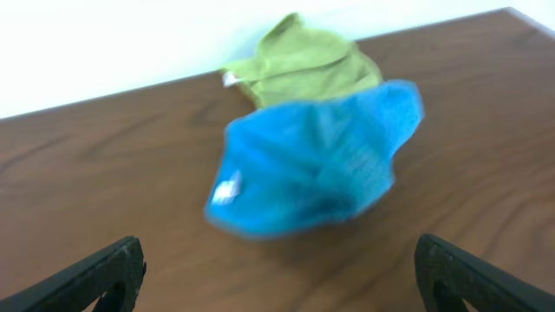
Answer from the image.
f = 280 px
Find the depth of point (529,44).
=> 40.5cm
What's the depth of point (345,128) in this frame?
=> 27.2cm
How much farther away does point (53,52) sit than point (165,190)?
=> 4.8cm
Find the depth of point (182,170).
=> 31.2cm
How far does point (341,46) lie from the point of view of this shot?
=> 35.4cm
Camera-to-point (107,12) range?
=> 32.9cm
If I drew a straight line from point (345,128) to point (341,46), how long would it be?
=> 13.9cm
